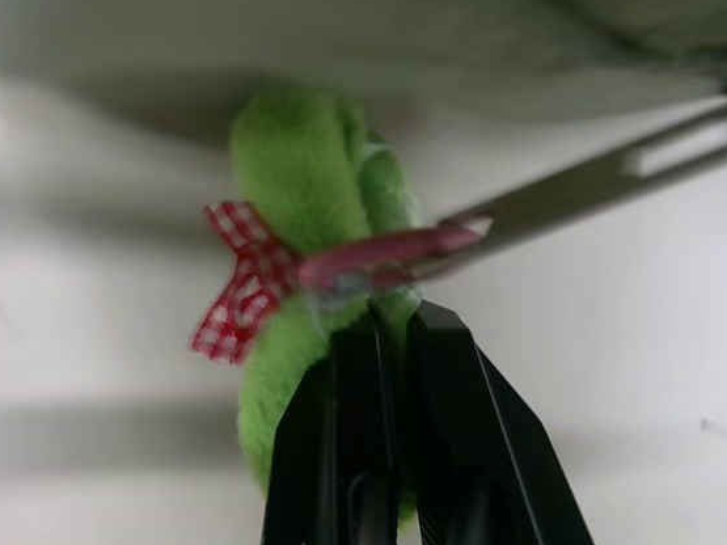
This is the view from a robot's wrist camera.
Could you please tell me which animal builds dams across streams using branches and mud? Beavers build dams across streams using branches and mud.
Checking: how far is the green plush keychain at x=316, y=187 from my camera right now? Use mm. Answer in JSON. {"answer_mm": 88}
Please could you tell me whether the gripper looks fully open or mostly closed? The gripper looks mostly closed, with its jaws close together.
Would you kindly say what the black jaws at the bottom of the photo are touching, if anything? They are touching a fuzzy green plush item.
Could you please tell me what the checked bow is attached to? The fuzzy green item
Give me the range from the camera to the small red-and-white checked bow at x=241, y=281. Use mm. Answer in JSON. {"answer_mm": 91}
